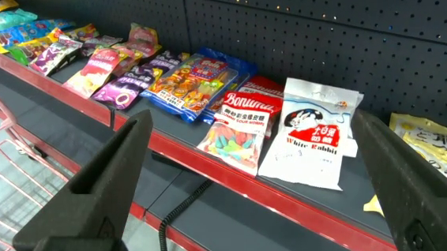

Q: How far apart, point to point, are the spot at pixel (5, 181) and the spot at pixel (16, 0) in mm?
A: 763
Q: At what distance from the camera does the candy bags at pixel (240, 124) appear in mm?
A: 501
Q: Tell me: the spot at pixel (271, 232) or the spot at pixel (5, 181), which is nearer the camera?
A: spot at pixel (271, 232)
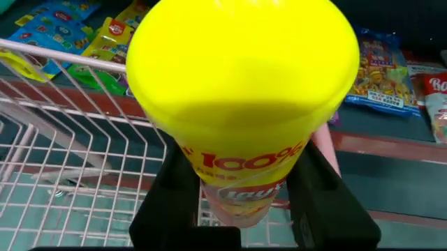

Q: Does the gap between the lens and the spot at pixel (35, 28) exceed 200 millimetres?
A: Yes.
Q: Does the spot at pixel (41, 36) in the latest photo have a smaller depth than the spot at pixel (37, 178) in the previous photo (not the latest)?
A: Yes.
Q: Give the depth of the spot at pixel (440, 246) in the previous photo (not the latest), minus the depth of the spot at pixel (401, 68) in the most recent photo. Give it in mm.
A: -430
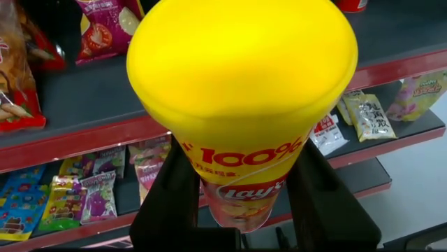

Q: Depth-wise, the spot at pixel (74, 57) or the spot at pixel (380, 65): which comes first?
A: spot at pixel (380, 65)
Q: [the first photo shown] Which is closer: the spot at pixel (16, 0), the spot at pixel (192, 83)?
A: spot at pixel (192, 83)
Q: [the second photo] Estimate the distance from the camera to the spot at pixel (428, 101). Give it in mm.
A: 474
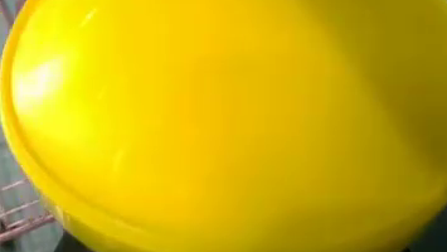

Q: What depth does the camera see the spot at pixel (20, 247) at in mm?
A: 1136
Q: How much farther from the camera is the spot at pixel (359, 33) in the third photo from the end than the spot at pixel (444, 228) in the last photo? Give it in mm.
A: 230
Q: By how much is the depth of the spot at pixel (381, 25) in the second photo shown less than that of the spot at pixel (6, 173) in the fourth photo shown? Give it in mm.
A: 710
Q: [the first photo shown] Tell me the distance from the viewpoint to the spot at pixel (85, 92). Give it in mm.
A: 655
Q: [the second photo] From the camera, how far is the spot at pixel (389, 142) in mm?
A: 441
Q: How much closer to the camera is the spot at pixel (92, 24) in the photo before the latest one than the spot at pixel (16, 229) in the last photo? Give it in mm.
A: 741
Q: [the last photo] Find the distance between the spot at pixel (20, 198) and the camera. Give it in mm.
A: 1200
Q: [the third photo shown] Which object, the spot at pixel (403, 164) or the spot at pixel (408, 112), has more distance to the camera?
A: spot at pixel (403, 164)
